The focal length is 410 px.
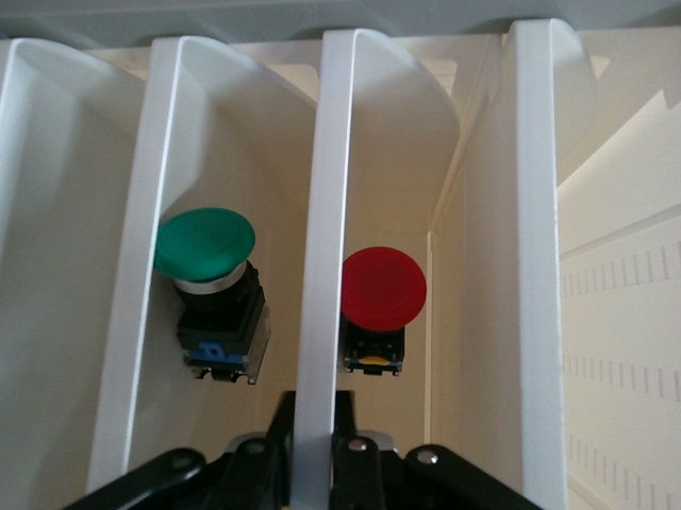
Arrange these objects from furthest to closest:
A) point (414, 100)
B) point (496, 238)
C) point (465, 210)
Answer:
point (465, 210) > point (414, 100) > point (496, 238)

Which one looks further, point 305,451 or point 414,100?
point 414,100

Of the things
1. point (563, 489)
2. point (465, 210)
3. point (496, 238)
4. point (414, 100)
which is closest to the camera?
point (563, 489)

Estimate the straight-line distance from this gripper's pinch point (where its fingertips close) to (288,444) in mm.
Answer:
36

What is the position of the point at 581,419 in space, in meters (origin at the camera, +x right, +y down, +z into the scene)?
(0.138, 0.093, 0.237)

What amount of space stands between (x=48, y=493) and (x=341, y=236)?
0.592 feet

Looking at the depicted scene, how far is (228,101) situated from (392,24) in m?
0.079

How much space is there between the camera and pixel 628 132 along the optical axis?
190 mm

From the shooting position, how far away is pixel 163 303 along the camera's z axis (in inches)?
5.99

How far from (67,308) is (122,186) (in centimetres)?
7.2

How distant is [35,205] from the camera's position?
173 millimetres

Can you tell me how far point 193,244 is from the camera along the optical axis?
0.149 metres

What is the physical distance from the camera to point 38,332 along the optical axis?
178mm

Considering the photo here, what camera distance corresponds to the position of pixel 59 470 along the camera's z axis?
189 millimetres

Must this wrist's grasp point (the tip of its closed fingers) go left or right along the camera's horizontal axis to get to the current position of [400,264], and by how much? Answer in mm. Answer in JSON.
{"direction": "right", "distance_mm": 34}

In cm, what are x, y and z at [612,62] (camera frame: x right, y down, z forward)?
(10.6, -7.8, 16.2)

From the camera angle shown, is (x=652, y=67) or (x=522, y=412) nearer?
(x=522, y=412)

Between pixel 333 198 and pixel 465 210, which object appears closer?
pixel 333 198

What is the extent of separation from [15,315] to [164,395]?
7.1cm

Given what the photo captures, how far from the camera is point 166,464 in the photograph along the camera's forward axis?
0.107m

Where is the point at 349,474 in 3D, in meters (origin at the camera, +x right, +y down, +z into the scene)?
(0.001, 0.052, 0.100)

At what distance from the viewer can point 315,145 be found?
0.462ft

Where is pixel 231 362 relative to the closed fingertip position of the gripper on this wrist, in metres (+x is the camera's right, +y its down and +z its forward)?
(-0.038, -0.018, 0.013)

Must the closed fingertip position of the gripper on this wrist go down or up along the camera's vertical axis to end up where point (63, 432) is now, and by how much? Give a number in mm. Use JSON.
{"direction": "down", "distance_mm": 19}

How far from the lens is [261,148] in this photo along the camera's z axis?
0.226 meters
